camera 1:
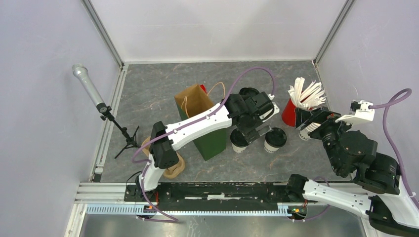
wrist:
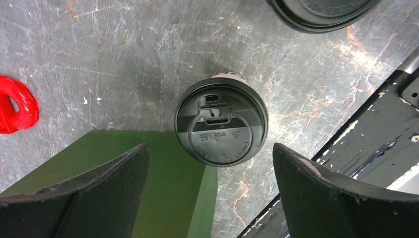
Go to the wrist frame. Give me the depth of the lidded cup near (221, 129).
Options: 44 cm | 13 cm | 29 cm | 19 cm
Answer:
19 cm
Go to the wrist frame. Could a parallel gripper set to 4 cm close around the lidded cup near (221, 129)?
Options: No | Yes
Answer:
No
